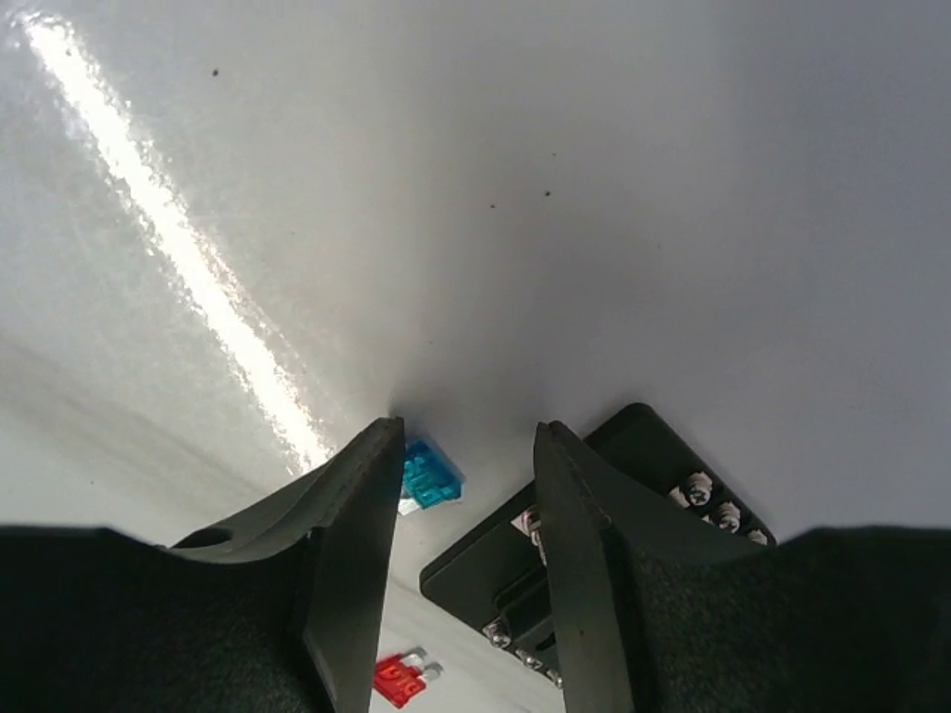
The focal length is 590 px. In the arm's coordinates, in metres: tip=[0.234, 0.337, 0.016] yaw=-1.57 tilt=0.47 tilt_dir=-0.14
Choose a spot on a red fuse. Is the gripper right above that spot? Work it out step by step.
Red fuse: pixel (401, 676)
Where the gripper would land: (456, 424)
Offset right in the picture ≈ -0.020 m
Offset up in the picture ≈ -0.095 m
Picture right, in the arm's axes = (cos(yaw), sin(yaw)) = (cos(-1.57), sin(-1.57)) = (0.001, -1.000)
Picture up, in the arm's axes = (-sin(yaw), cos(yaw)) = (1.000, 0.001)
Move = offset right × picture right + offset up × picture up = -0.020 × (0.001, -1.000) + (-0.095) × (1.000, 0.001) = (-0.095, 0.020) m
Goal = tip + move = (0.234, 0.337) + (-0.095, 0.020) = (0.139, 0.357) m
Length of the move = √((-0.095)² + 0.020²) = 0.097 m
Lined up (within 0.02 m)? 0.097 ≥ 0.02, so no
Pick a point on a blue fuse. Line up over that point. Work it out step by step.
Blue fuse: pixel (431, 482)
Where the gripper would land: (456, 424)
Offset right in the picture ≈ -0.007 m
Offset up in the picture ≈ -0.014 m
Picture right, in the arm's axes = (cos(yaw), sin(yaw)) = (cos(-1.57), sin(-1.57)) = (0.001, -1.000)
Picture up, in the arm's axes = (-sin(yaw), cos(yaw)) = (1.000, 0.001)
Move = offset right × picture right + offset up × picture up = -0.007 × (0.001, -1.000) + (-0.014) × (1.000, 0.001) = (-0.014, 0.007) m
Goal = tip + move = (0.234, 0.337) + (-0.014, 0.007) = (0.220, 0.344) m
Length of the move = √((-0.014)² + 0.007²) = 0.016 m
Lined up before moving (within 0.02 m)? 0.016 < 0.02, so yes
